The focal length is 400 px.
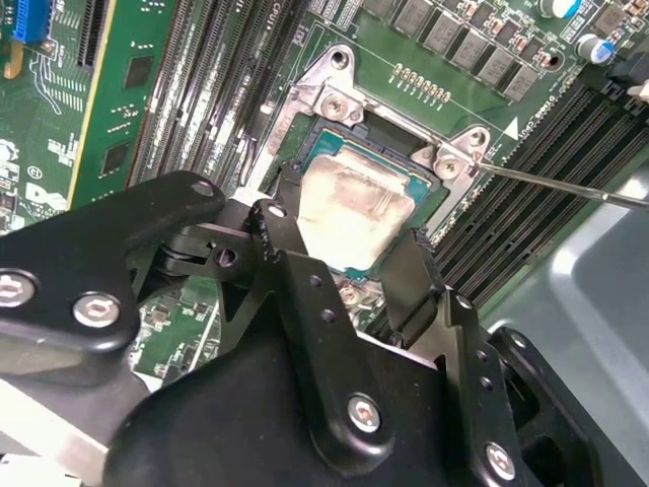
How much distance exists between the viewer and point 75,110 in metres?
0.136

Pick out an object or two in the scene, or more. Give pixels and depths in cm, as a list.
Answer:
- thin locking lever [568,187]: 15.2 cm

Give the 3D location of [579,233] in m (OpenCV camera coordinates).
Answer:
(0.106, -0.003, 0.165)

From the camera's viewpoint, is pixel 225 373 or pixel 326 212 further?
pixel 326 212

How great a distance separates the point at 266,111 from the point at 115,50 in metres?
0.050

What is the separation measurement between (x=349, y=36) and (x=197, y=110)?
55 mm

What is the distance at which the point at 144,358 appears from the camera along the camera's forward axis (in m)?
0.211

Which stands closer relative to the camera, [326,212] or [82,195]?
[82,195]

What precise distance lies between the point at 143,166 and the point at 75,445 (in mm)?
111

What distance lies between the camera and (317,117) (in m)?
0.136

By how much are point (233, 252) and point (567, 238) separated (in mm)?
141

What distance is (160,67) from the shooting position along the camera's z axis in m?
0.124

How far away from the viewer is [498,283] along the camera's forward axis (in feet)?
0.590

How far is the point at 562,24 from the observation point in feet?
0.400

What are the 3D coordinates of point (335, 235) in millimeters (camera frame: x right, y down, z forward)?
(5, -2, 157)

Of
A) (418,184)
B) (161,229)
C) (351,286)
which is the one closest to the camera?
(161,229)

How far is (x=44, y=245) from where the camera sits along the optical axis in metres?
0.065

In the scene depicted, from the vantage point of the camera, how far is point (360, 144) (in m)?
0.140
